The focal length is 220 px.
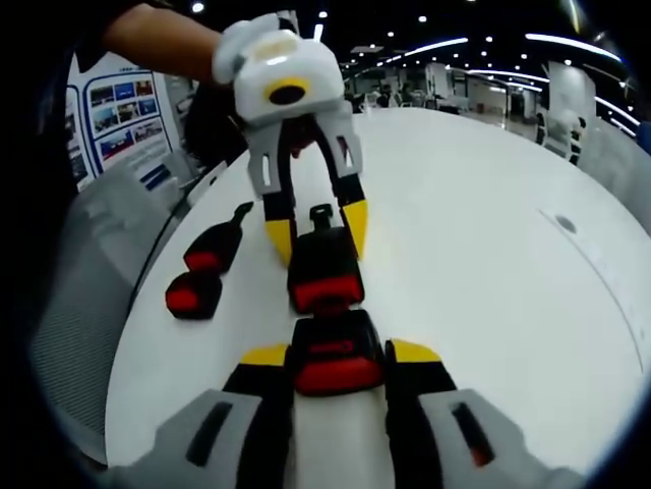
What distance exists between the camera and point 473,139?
490 mm

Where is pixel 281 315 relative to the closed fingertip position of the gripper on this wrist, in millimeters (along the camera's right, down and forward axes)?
(-44, -12, 30)

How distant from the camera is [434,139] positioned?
484 millimetres

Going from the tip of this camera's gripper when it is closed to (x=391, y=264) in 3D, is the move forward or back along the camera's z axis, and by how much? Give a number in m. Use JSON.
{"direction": "forward", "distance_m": 0.051}

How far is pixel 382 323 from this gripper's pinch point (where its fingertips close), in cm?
3.4

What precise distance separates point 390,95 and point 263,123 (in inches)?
236.66

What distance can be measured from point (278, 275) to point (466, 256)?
171 millimetres

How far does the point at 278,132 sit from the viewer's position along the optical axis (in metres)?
0.148

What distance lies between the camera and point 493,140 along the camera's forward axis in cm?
49.0

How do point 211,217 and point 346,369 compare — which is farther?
point 211,217

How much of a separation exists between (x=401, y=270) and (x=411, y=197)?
129mm

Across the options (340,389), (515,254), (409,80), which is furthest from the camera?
(409,80)

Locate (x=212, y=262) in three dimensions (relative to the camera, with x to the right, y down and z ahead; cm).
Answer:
(-11.7, 1.2, 18.5)

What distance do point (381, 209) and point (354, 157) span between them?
0.324 ft

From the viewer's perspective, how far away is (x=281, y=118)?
0.139 meters

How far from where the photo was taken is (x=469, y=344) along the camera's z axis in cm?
11.0

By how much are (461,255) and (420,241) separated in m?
0.041

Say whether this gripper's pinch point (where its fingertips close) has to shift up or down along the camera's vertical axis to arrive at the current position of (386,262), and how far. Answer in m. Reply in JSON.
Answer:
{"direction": "up", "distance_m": 0.052}

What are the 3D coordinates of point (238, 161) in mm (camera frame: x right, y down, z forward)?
(-307, -288, 607)

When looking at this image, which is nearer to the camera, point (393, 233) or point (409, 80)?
point (393, 233)

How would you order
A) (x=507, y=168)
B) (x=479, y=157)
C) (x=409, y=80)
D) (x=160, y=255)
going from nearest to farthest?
(x=160, y=255)
(x=507, y=168)
(x=479, y=157)
(x=409, y=80)

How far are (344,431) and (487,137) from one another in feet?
2.746

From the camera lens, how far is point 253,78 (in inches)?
3.38

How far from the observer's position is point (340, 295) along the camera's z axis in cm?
13.7

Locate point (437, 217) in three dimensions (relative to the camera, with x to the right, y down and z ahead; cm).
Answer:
(11.5, -3.6, 21.6)

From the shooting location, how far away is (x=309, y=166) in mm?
405

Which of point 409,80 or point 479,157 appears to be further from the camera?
point 409,80
